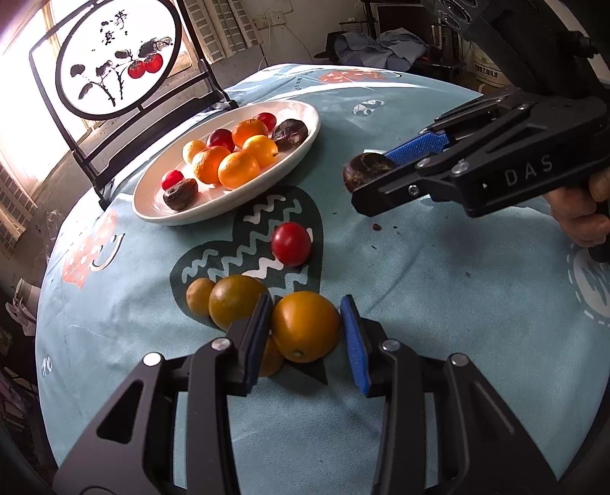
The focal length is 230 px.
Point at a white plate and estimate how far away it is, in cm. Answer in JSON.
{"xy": [214, 201], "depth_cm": 17.3}
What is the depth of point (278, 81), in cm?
46.3
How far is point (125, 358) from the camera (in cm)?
14.1
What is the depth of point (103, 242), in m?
0.252
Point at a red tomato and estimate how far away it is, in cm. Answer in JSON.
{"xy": [291, 243], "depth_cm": 15.3}
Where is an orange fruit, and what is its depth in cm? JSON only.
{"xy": [305, 322], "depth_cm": 10.2}
